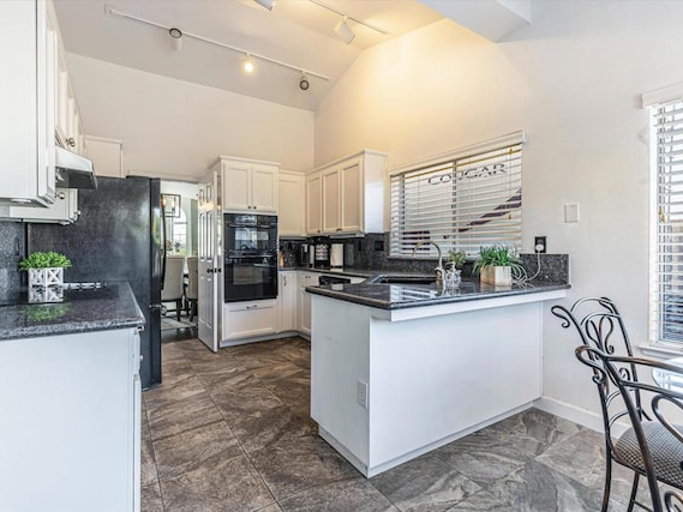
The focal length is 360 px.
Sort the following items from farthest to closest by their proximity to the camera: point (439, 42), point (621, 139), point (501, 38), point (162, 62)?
point (162, 62), point (439, 42), point (501, 38), point (621, 139)

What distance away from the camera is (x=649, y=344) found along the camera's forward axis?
216cm

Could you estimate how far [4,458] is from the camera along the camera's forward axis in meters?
1.14

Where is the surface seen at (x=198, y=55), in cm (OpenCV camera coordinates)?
(-168, -234, 412)

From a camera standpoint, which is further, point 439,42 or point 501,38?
point 439,42

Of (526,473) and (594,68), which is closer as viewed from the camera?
(526,473)

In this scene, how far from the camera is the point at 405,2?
11.0 ft

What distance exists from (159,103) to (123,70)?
486 mm

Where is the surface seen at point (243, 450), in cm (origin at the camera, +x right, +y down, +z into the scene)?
(-58, 114, 208)

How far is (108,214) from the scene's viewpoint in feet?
9.24

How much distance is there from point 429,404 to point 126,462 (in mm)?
1475

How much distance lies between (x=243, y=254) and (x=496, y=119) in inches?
115

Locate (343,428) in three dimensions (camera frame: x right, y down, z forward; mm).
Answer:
(9, 956, 1979)

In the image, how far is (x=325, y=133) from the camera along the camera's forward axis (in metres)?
5.26

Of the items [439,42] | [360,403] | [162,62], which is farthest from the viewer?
[162,62]

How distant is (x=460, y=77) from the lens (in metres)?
3.23

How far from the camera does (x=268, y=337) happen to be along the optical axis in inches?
178

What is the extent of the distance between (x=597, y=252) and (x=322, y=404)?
2.02 meters

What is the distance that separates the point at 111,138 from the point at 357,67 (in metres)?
3.09

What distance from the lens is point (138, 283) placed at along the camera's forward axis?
2.92 metres

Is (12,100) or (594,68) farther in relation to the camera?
(594,68)

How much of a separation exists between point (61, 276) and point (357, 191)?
290cm

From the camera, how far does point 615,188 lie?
7.50 feet
